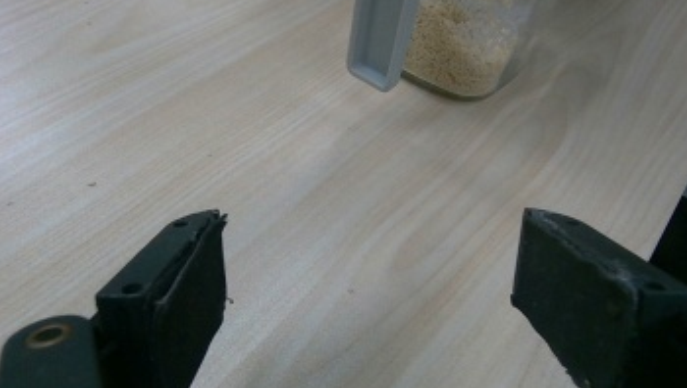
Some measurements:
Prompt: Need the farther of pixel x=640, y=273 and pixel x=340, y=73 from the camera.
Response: pixel x=340, y=73

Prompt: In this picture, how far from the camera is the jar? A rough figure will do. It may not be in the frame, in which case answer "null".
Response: roughly 17 centimeters

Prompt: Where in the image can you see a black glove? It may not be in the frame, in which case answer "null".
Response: null

